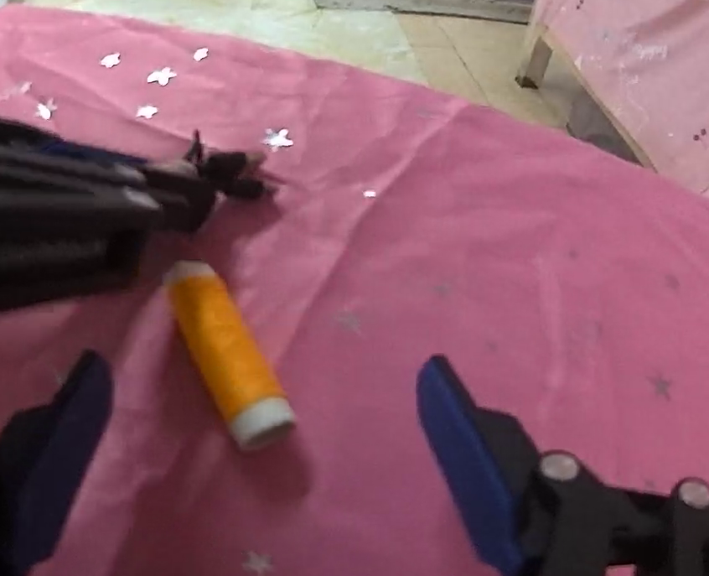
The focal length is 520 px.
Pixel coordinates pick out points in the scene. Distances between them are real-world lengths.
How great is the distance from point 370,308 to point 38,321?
107 mm

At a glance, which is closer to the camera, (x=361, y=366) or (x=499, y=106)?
(x=361, y=366)

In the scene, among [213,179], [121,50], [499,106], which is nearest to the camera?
[213,179]

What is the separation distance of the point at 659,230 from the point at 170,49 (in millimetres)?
262

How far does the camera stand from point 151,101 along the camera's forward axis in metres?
0.217

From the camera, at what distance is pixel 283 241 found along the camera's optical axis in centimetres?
17.5

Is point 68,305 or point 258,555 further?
point 68,305

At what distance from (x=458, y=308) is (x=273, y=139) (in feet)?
0.341

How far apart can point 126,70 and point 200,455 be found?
20.3 cm

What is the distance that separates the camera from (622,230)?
0.652 feet

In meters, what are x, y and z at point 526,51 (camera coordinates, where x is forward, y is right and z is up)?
(1.609, 0.635, 0.799)

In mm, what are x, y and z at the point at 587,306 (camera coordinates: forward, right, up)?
(174, 85, -8)

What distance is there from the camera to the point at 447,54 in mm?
1761

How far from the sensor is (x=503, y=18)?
2031mm

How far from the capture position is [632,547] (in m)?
0.070

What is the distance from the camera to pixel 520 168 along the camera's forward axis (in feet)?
0.697

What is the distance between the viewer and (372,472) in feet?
0.435

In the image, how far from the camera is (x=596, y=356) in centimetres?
16.2

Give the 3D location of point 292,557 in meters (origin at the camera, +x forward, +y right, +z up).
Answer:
(0.116, -0.013, -0.068)

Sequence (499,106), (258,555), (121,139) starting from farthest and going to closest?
(499,106) → (121,139) → (258,555)

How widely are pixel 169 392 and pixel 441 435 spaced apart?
0.076 meters

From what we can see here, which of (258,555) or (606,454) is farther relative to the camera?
(606,454)
